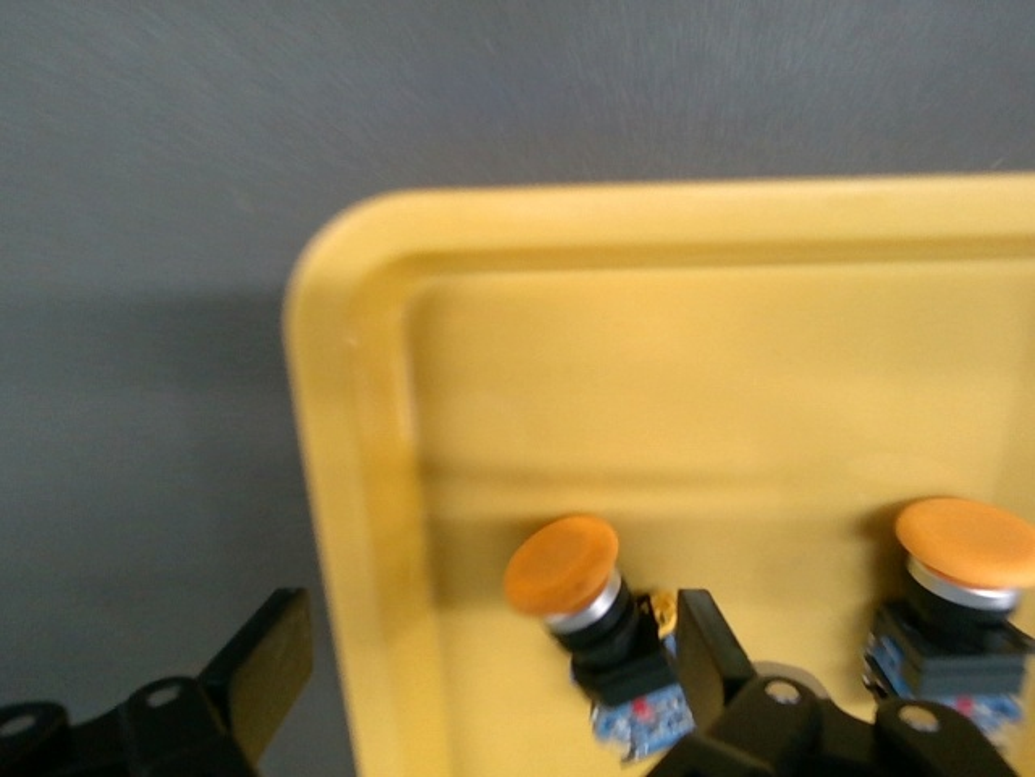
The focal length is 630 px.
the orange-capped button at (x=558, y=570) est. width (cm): 4.0
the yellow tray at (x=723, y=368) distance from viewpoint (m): 0.196
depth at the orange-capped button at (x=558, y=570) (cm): 19.5
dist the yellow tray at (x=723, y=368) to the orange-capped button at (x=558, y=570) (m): 0.082
